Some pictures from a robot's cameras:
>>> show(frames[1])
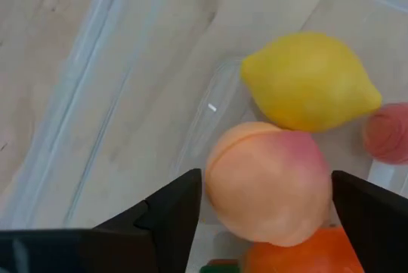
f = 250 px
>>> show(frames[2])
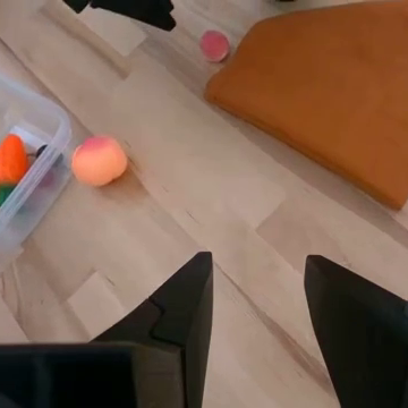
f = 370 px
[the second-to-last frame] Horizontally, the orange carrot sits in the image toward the right.
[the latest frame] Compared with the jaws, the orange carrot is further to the left in the image.
